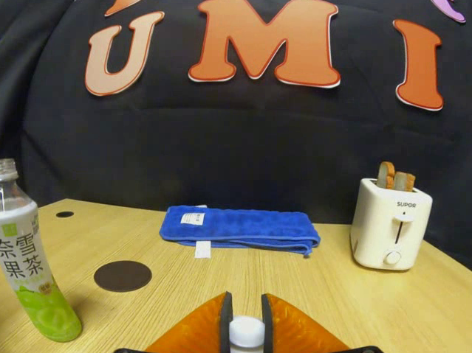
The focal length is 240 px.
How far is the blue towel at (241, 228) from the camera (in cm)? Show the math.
Physical size: about 38.2 cm
Edge pixels: (163, 221), (319, 235)
Size in pixels = sqrt((319 - 163)^2 + (235 - 221)^2) = 157 px
Distance = focal length * physical size / size in pixels = 240 * 38.2 / 157 = 58.4 cm
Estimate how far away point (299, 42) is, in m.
0.490
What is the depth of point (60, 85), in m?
0.611
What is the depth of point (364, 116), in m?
0.544
